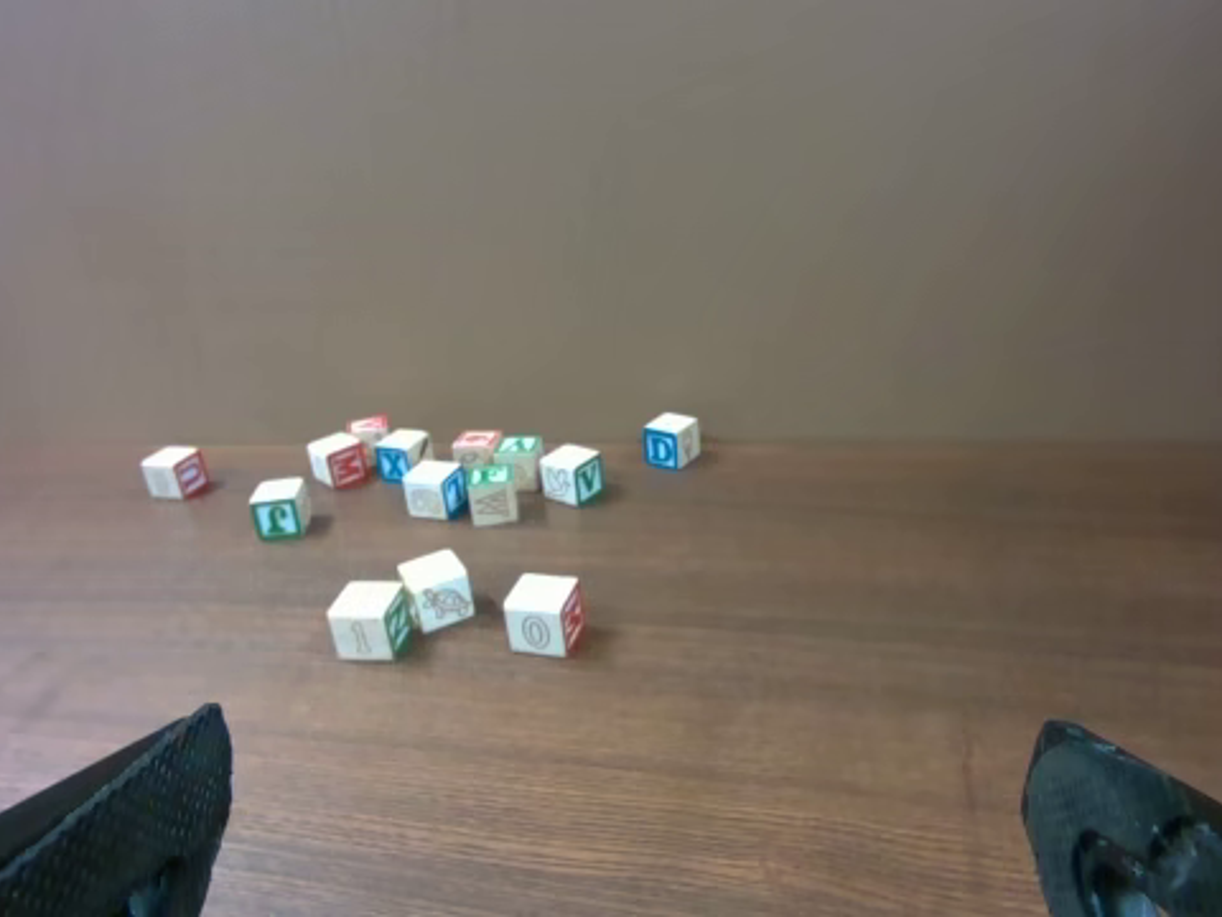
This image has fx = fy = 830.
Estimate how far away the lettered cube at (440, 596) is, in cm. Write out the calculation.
Real size ~ 3.8 cm
Endpoints: (427, 555), (449, 623)
Apparent size = sqrt((449 - 427)**2 + (623 - 555)**2) = 71 px
Depth = focal length * real size / apparent size = 830 * 3.8 / 71 = 44.4 cm
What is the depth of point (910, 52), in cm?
50.1
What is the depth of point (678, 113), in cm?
54.1
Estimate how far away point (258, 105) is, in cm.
58.8
